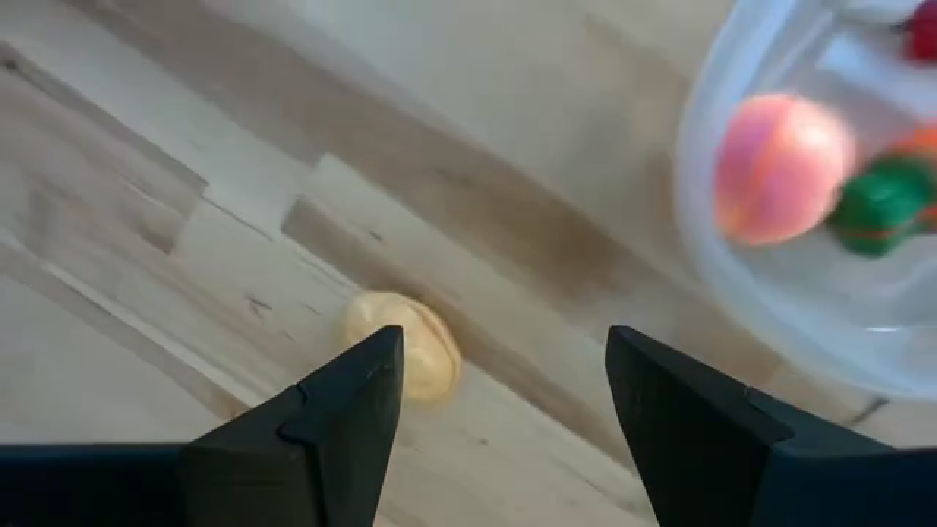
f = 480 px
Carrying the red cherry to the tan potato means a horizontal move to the left in the frame.
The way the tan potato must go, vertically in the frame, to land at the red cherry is up.
